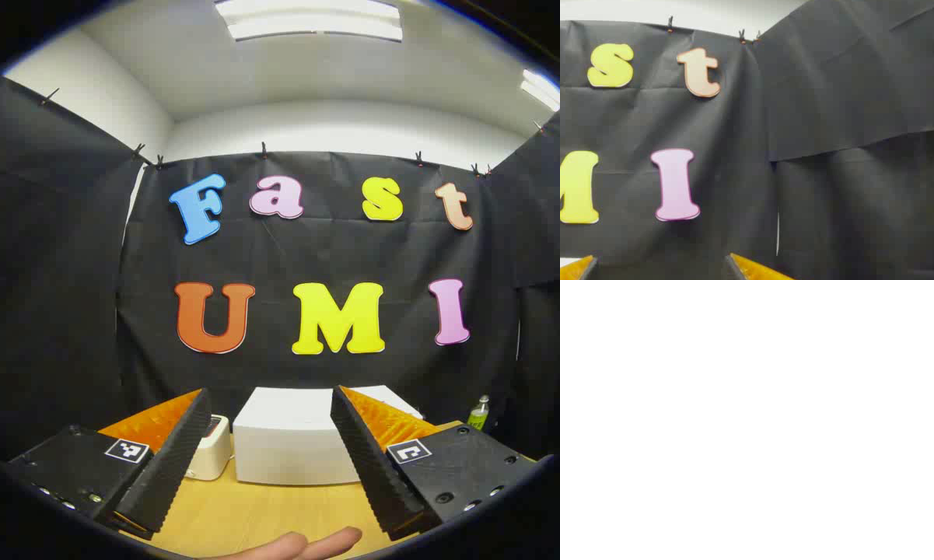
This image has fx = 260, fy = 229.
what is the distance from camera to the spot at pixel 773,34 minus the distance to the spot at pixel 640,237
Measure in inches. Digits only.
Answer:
17
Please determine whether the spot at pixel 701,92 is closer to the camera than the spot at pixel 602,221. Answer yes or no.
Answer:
no
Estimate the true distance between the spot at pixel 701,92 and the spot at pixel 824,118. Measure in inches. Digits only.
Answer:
21
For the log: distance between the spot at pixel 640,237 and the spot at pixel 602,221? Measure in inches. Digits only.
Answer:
6
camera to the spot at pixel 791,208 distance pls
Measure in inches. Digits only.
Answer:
39
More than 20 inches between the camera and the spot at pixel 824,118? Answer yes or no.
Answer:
yes
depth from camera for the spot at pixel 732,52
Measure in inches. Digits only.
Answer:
49
